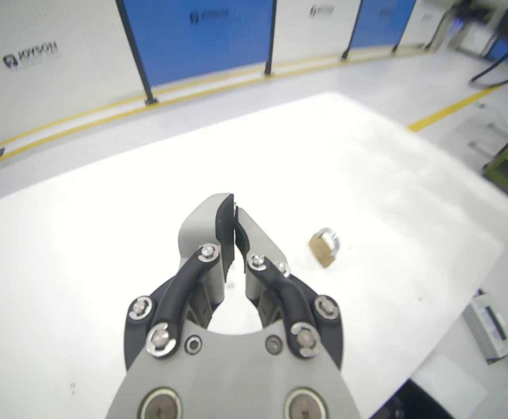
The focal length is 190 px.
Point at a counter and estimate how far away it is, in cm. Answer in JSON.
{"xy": [119, 198], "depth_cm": 36.4}
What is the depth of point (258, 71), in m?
2.24
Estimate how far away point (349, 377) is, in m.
0.20
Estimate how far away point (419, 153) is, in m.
0.44
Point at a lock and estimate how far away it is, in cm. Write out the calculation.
Pixel: (324, 247)
Endpoints: (316, 232), (335, 258)
Apparent size = sqrt((335 - 316)**2 + (258 - 232)**2) = 32 px
True size ~ 4.2 cm
Distance = focal length * true size / apparent size = 190 * 4.2 / 32 = 24.9 cm
